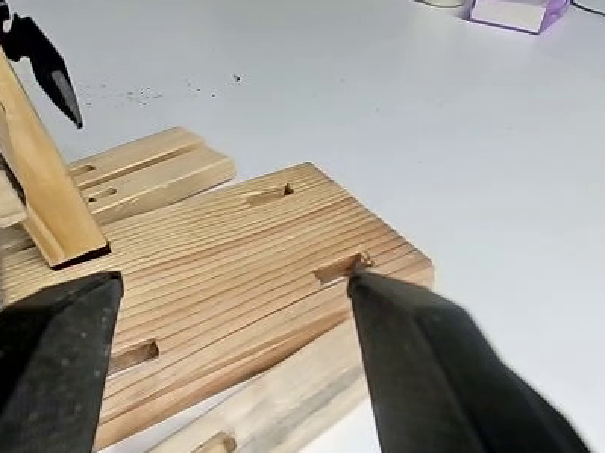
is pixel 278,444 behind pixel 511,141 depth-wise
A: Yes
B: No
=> B
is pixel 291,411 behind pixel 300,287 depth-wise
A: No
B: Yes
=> A
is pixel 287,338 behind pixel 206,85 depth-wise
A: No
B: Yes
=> A
